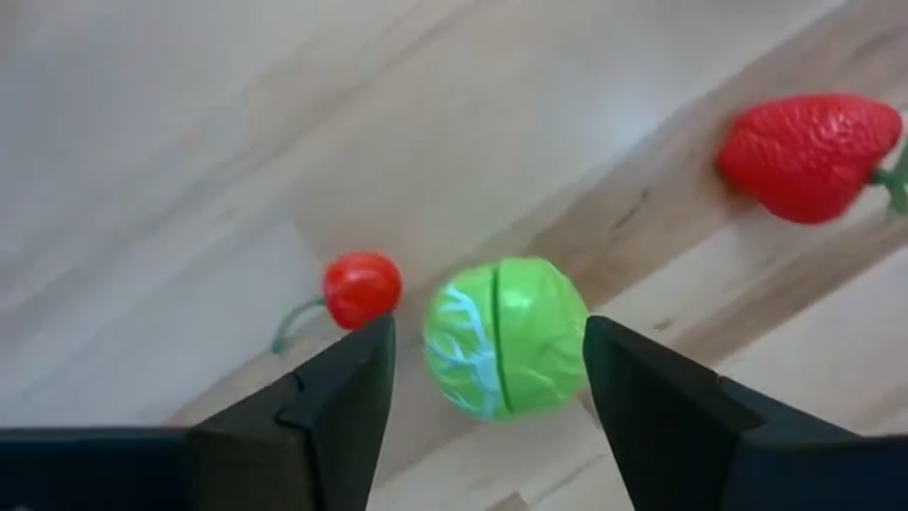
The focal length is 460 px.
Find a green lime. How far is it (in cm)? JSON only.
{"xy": [505, 338], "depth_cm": 13.0}
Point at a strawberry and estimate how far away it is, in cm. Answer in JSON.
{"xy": [809, 154], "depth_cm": 12.9}
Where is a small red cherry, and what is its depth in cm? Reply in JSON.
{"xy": [361, 288], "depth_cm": 14.5}
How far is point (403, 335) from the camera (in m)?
0.17
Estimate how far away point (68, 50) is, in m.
0.15
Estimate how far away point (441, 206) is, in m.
0.16
